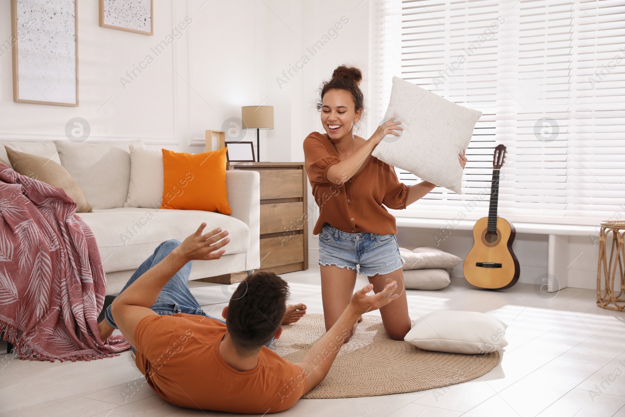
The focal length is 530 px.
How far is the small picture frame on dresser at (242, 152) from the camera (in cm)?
403.5
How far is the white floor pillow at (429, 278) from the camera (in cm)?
344.1
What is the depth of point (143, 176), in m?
3.242
